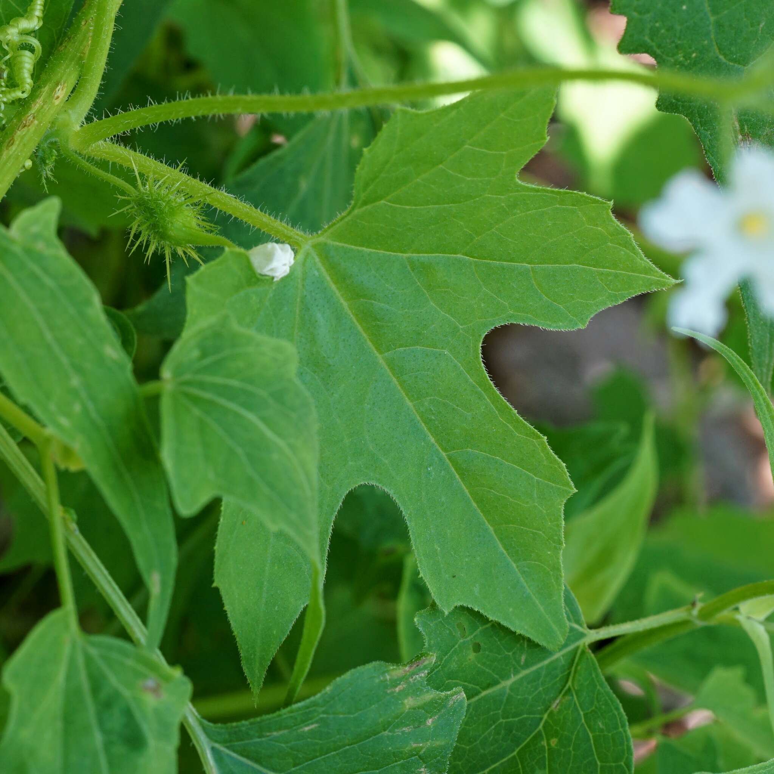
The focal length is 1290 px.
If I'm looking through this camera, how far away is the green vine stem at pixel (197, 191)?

215 millimetres

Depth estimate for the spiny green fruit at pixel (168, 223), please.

213 millimetres

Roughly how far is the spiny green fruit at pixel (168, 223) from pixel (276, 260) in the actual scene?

19 millimetres

